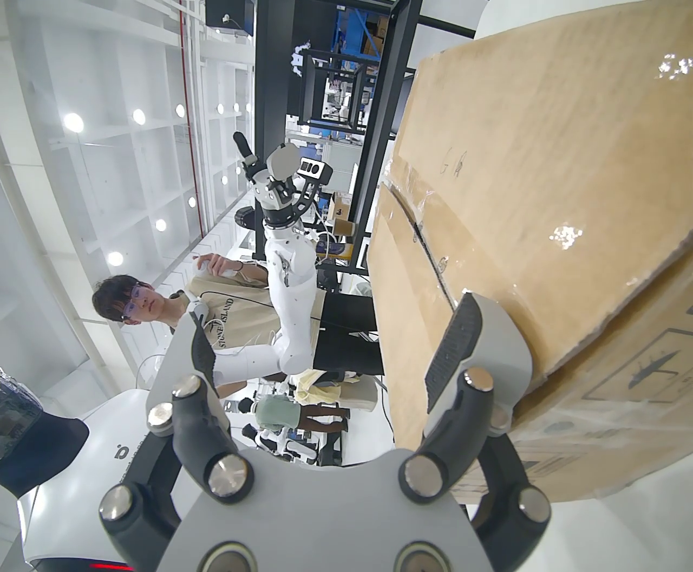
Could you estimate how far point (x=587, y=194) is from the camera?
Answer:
Approx. 0.071 m
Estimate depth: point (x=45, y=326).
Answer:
Approx. 1.904 m
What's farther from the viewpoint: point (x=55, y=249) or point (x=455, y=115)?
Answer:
Point (x=55, y=249)
